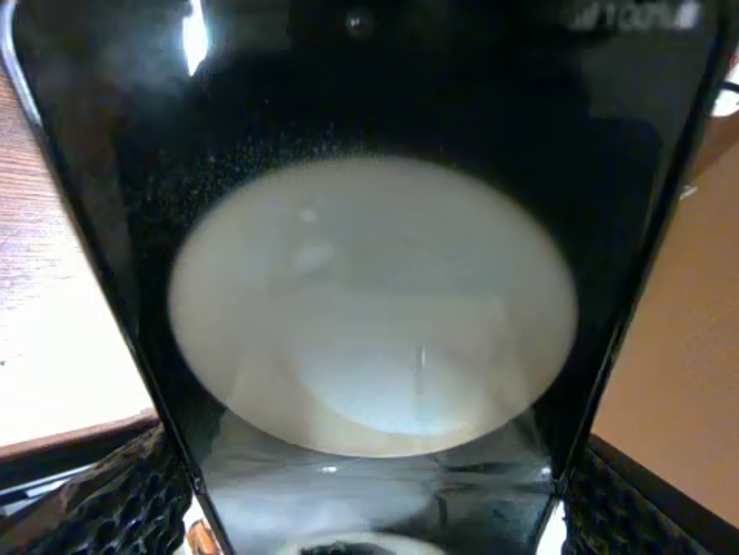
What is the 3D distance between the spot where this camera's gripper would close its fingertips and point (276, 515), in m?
0.026

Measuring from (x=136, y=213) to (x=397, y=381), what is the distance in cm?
4.6

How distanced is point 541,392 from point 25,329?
0.272 m

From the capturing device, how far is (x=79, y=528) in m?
0.062

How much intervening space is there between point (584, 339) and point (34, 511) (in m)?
0.079

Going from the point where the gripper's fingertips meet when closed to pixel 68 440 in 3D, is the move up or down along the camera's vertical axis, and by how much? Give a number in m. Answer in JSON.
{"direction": "down", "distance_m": 0.085}

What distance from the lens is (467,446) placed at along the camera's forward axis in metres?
0.089

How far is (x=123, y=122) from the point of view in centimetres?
6.2

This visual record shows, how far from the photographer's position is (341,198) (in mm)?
66

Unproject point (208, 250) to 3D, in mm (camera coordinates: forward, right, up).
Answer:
(70, -22, 4)

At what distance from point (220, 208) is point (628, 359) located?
0.840 meters

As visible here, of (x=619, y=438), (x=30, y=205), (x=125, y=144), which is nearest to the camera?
(x=125, y=144)

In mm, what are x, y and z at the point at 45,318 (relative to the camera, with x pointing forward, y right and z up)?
(261, -167, -21)

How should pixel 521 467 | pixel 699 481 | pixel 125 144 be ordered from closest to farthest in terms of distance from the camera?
pixel 125 144 → pixel 521 467 → pixel 699 481

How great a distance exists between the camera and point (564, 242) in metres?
0.068

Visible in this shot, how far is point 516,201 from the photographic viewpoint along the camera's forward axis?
6.5cm

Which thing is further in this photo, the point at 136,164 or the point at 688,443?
the point at 688,443

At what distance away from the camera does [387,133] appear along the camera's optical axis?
2.40 inches

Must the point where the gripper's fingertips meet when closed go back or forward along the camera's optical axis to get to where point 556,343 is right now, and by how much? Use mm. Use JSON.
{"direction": "back", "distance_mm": 19}

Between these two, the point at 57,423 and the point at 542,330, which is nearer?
the point at 542,330

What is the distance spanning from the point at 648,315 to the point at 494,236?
80.7 cm

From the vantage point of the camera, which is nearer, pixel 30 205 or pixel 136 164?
pixel 136 164

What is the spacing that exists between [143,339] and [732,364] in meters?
0.818

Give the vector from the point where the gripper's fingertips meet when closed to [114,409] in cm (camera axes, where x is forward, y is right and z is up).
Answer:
(27.5, -18.9, -6.3)

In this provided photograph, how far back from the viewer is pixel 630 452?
2.517ft

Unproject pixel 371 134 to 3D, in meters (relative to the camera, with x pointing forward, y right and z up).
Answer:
(0.061, 0.000, 0.017)

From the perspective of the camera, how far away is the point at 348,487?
0.096 meters
